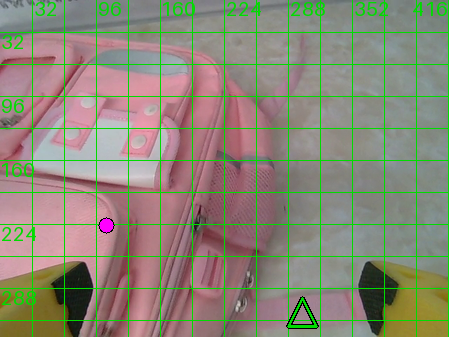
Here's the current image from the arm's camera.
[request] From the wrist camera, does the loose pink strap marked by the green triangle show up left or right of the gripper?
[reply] Right
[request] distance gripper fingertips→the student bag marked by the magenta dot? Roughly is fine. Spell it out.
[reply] Eleven centimetres
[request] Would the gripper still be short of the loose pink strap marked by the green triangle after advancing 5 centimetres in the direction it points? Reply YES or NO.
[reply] YES
